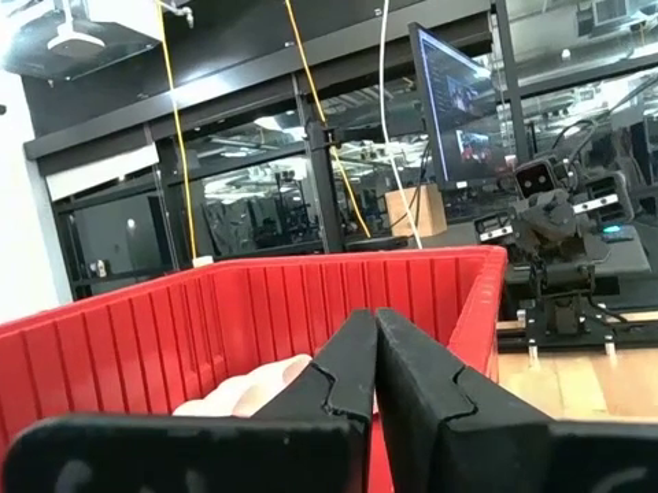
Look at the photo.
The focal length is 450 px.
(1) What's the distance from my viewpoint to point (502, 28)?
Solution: Roughly 105.9 inches from the viewpoint.
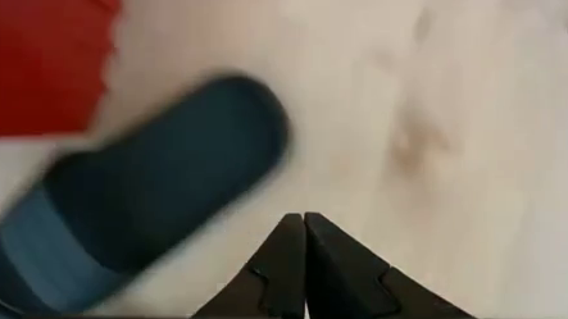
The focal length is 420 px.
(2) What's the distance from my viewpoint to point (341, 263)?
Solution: Roughly 3.0 inches from the viewpoint.
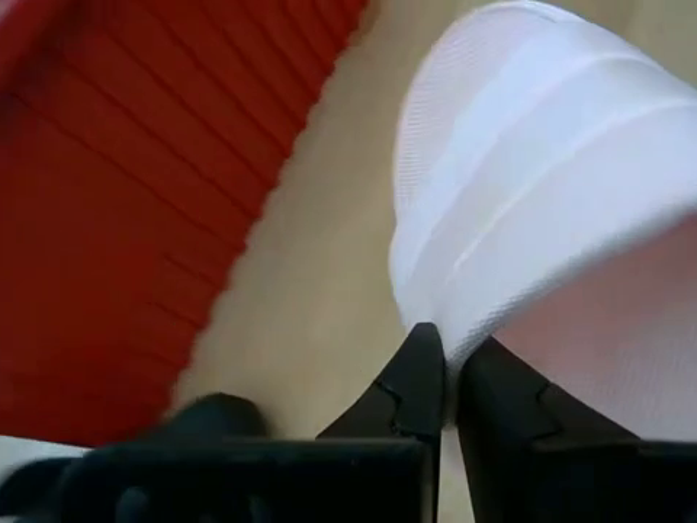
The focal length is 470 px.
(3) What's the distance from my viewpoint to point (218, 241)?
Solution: Roughly 14.2 inches from the viewpoint.
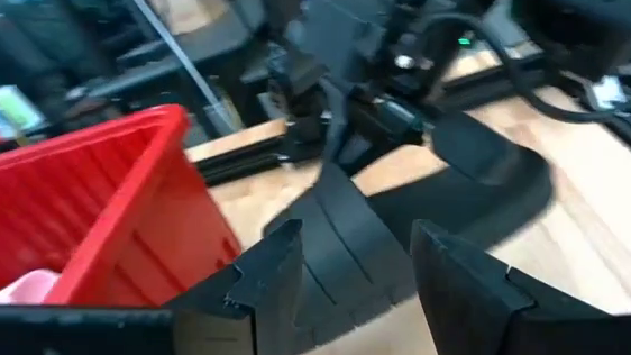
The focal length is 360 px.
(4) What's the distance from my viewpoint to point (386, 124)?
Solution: Roughly 9.0 inches from the viewpoint.
